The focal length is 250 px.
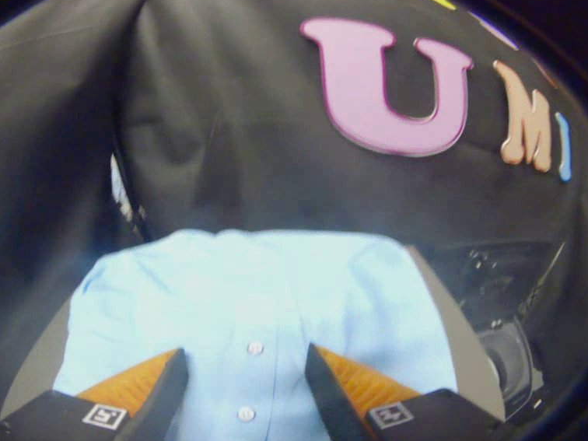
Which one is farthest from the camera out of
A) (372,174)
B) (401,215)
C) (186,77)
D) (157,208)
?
(401,215)

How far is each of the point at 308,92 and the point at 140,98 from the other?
25.2 cm

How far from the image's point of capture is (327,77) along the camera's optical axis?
34.7 cm

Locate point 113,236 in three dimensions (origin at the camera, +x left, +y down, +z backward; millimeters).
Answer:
(262, 19, -305)

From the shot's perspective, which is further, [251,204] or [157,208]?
[251,204]

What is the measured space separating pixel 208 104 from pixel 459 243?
2.032 feet

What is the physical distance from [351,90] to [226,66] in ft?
0.645

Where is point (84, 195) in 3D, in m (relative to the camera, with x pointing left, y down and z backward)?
(0.255, -0.047, -0.238)

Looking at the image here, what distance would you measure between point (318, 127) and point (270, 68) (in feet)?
0.451

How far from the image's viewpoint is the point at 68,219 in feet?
0.703

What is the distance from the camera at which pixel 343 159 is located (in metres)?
0.425

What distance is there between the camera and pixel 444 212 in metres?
0.484

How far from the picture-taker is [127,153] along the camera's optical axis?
318 mm

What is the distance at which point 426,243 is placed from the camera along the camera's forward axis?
0.527m

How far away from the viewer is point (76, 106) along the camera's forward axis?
179 mm

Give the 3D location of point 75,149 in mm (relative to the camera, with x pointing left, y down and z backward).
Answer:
(242, -108, -203)

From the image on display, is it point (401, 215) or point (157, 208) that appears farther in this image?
point (401, 215)

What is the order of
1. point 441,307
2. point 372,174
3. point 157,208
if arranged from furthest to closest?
1. point 372,174
2. point 157,208
3. point 441,307

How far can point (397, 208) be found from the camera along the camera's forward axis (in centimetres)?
47.7

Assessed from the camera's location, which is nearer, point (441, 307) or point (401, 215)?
point (441, 307)

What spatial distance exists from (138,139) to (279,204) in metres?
0.273

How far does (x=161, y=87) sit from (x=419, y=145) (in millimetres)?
429

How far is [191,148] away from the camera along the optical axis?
35.5 cm
